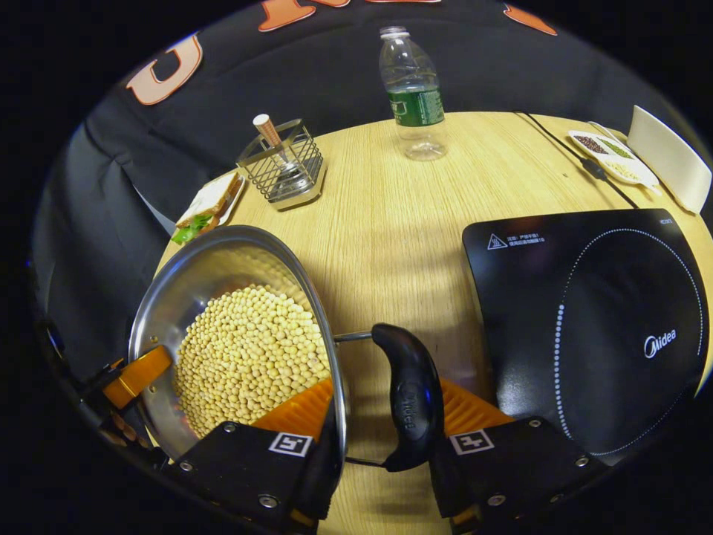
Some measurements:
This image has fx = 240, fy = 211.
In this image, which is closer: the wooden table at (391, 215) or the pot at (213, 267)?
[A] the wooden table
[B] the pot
B

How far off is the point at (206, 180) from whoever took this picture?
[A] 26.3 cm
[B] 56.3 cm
B

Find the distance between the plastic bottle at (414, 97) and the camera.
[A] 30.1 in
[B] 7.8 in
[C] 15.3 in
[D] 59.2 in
B

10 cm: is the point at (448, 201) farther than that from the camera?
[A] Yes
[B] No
A

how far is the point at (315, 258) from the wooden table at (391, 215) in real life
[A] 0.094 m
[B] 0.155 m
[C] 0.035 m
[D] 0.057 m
A

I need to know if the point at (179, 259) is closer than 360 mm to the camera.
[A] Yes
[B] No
A

